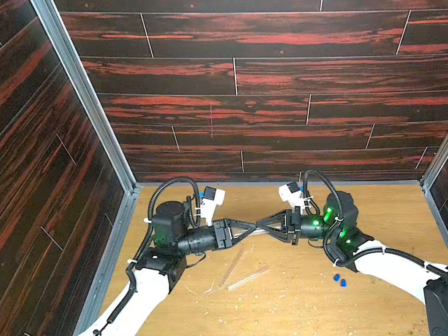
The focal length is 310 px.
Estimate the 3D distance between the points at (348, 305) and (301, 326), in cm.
15.7
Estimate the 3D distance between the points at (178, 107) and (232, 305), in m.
0.637
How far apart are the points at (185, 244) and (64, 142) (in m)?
0.512
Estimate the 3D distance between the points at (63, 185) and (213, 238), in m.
0.496
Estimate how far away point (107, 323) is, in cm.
46.3
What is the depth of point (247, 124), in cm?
102.3
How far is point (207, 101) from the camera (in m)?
0.955
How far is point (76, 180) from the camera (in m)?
0.919
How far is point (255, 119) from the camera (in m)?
1.010
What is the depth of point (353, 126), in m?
1.032
